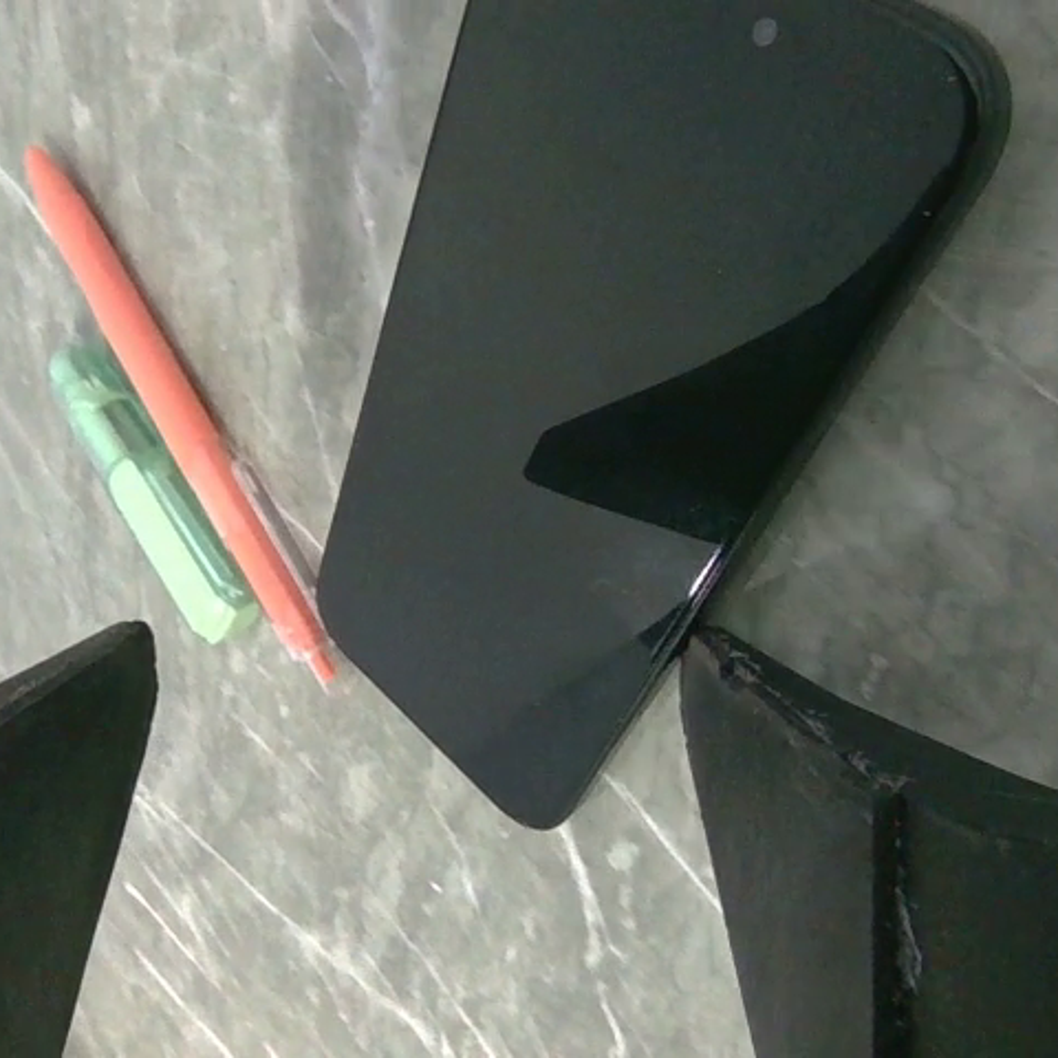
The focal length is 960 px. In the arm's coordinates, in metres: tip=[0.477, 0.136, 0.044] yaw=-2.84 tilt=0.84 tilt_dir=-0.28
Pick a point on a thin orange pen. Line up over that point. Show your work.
Thin orange pen: at (181, 419)
Where the gripper would land: (521, 587)
Error right in the image ≈ -0.093 m
Error up in the image ≈ 0.010 m
Image right, in the arm's axes = (cos(yaw), sin(yaw)) = (cos(-2.84), sin(-2.84)) = (-0.955, -0.297)
Image up, in the arm's axes = (-sin(yaw), cos(yaw)) = (0.297, -0.955)
Move = error right * image right + error up * image up = -0.093 * (-0.955, -0.297) + 0.010 * (0.297, -0.955) = (0.092, 0.018) m
New position = tip + move = (0.477, 0.136) + (0.092, 0.018) = (0.569, 0.154) m
Length of the move = sqrt(0.092^2 + 0.018^2) = 0.094 m
Lined up already (within 0.02 m)? 0.094 >= 0.02, so no
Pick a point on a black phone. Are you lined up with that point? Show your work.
Black phone: at (715, 159)
Where the gripper would land: (521, 587)
Error right in the image ≈ 0.027 m
Error up in the image ≈ 0.071 m
Image right, in the arm's axes = (cos(yaw), sin(yaw)) = (cos(-2.84), sin(-2.84)) = (-0.955, -0.297)
Image up, in the arm's axes = (-sin(yaw), cos(yaw)) = (0.297, -0.955)
Move = error right * image right + error up * image up = 0.027 * (-0.955, -0.297) + 0.071 * (0.297, -0.955) = (-0.005, -0.076) m
New position = tip + move = (0.477, 0.136) + (-0.005, -0.076) = (0.472, 0.060) m
Length of the move = sqrt((-0.005)^2 + (-0.076)^2) = 0.076 m
Lined up (within 0.02 m)? 0.076 >= 0.02, so no
